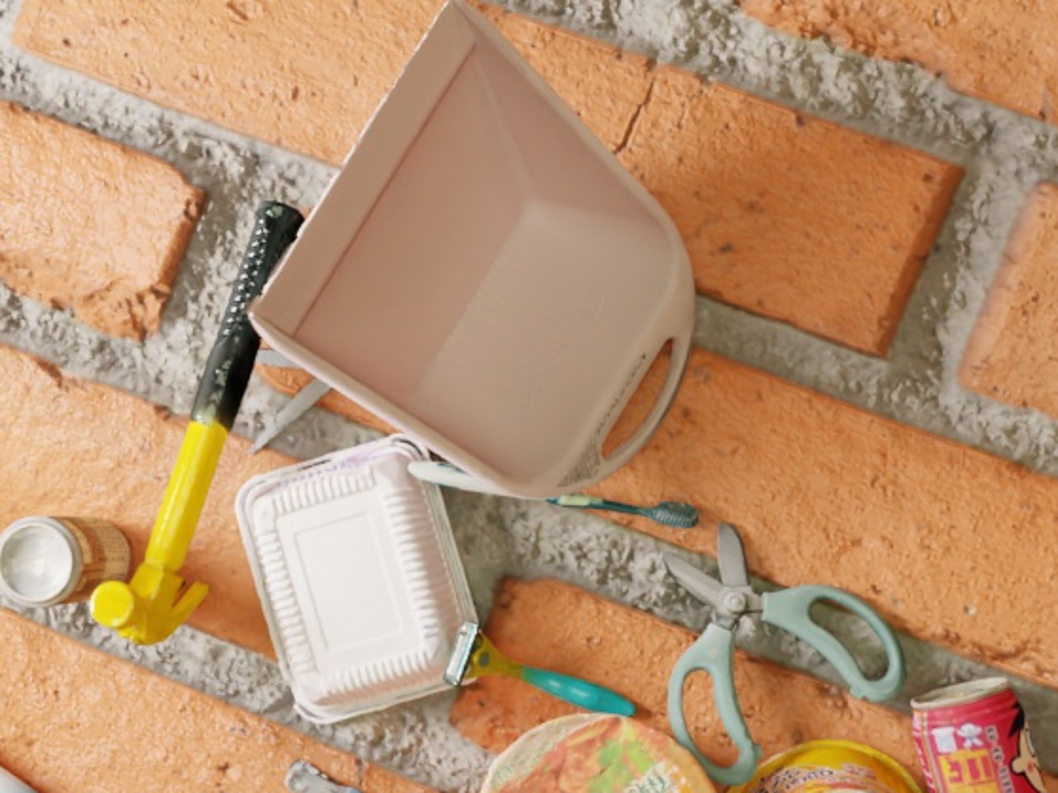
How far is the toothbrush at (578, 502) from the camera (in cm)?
111.5
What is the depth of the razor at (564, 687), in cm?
112.1
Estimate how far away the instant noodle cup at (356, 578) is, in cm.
113.5
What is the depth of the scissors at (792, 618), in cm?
110.3
